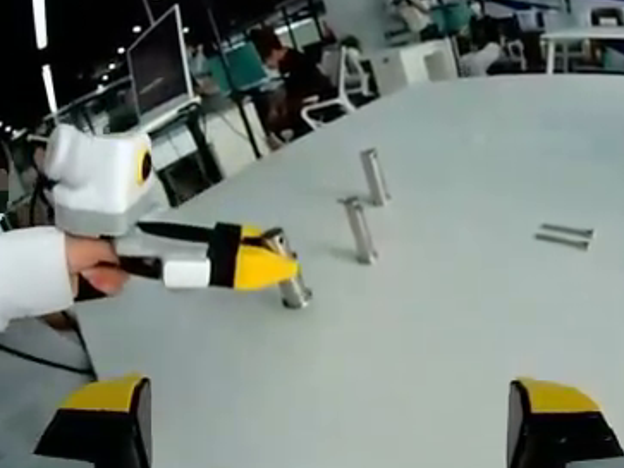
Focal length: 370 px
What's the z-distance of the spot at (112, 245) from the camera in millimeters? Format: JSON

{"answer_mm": 224}

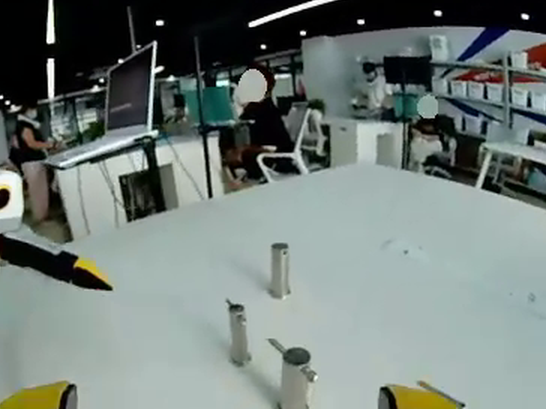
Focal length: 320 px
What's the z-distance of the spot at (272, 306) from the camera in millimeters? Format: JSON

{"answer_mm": 354}

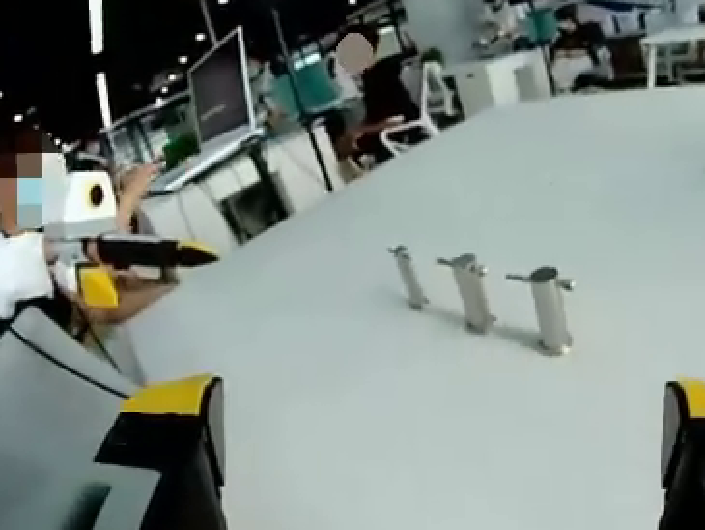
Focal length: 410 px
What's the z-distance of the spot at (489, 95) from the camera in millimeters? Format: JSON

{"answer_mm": 3231}

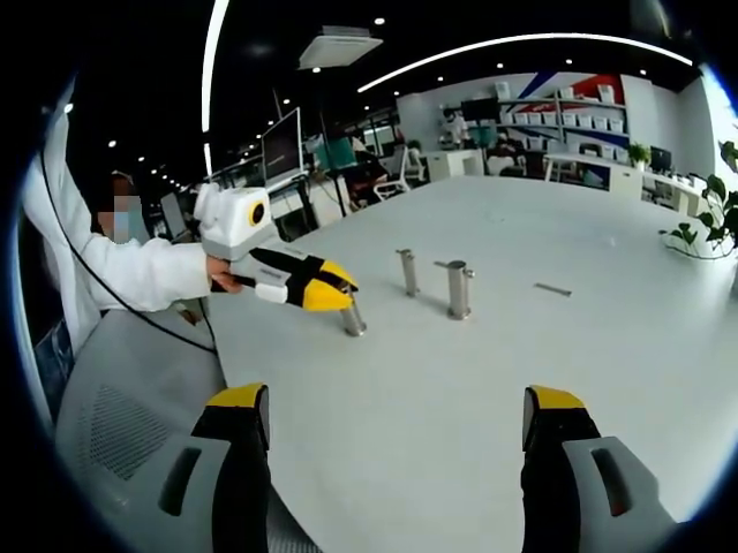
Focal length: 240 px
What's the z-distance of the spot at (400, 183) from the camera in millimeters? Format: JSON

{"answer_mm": 2225}

